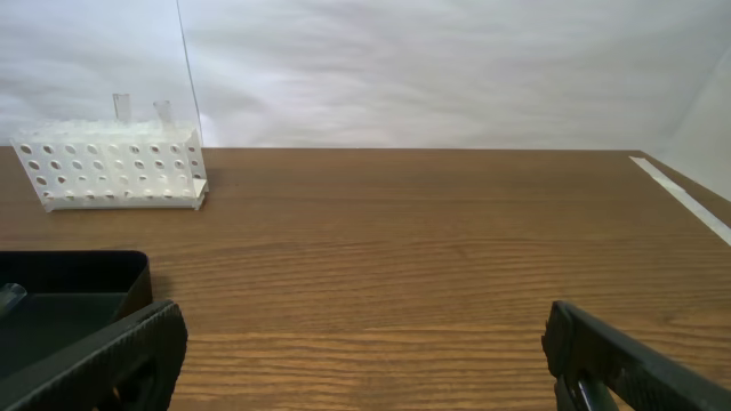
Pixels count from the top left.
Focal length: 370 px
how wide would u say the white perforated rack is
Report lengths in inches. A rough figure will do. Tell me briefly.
I'd say 4 inches.

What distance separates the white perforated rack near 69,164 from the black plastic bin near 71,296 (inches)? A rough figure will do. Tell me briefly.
Estimated: 7 inches.

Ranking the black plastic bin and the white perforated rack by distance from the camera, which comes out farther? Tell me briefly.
It would be the white perforated rack.

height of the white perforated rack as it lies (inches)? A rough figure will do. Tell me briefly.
It stands 4 inches high.

